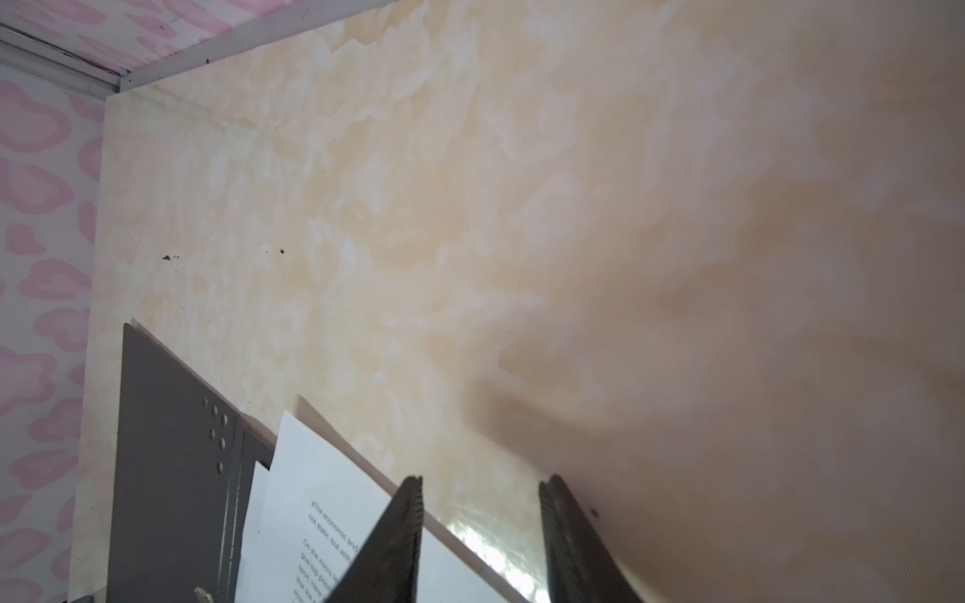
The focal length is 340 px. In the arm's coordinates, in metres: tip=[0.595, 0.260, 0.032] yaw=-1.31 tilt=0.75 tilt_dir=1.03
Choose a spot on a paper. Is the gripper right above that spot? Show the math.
Paper: pixel (326, 503)
Where the gripper would land: (502, 472)
Offset right in the image ≈ -0.092 m
Offset up in the image ≈ -0.033 m
Image right, in the arm's axes = (cos(yaw), sin(yaw)) = (cos(-1.31), sin(-1.31)) = (0.258, -0.966)
Image up, in the arm's axes = (-sin(yaw), cos(yaw)) = (0.966, 0.258)
Move = offset right × image right + offset up × image up = -0.092 × (0.258, -0.966) + (-0.033) × (0.966, 0.258) = (-0.056, 0.080) m
Target = tip + move = (0.595, 0.260) + (-0.056, 0.080) = (0.539, 0.340) m
Distance to move = √((-0.056)² + 0.080²) = 0.098 m
Lined up (within 0.02 m)? 0.098 ≥ 0.02, so no
